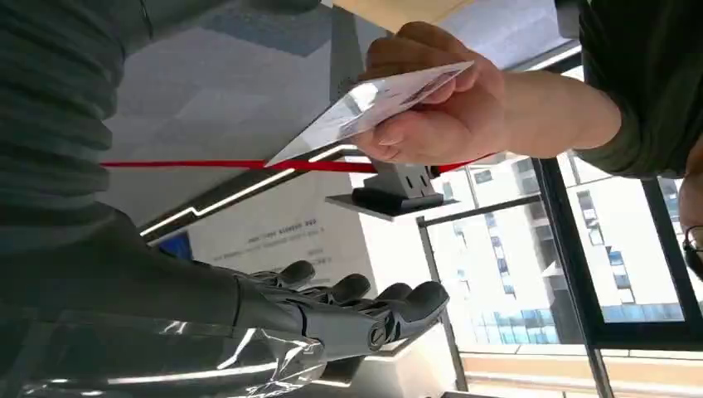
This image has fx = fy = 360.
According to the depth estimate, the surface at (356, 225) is 343 cm from the camera.
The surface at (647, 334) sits 269 cm from the camera.
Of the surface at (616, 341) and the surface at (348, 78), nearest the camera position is the surface at (348, 78).
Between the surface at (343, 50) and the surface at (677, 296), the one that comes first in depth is the surface at (343, 50).
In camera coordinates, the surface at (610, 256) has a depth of 282 cm.
